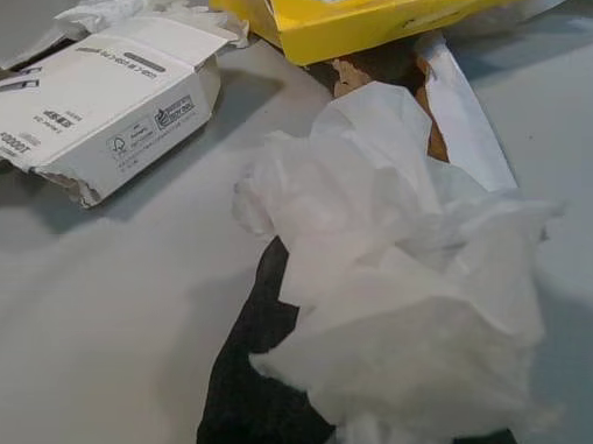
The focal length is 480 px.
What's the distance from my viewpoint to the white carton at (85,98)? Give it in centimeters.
16.0
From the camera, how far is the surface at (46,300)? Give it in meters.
0.132
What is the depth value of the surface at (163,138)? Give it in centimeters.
17.0
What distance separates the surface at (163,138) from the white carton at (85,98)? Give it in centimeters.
2.9
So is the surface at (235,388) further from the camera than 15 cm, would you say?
no
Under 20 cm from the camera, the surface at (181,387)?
yes
